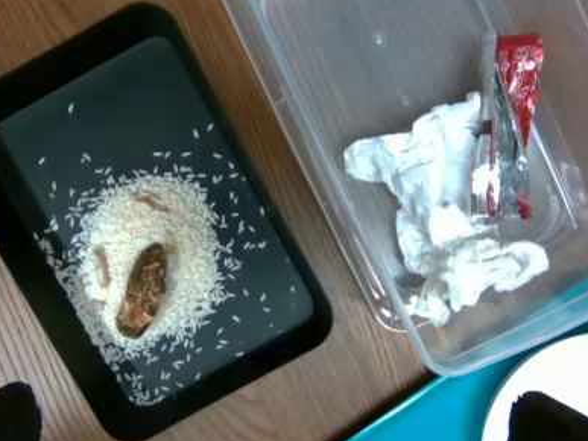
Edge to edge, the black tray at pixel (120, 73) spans 7.5 in.
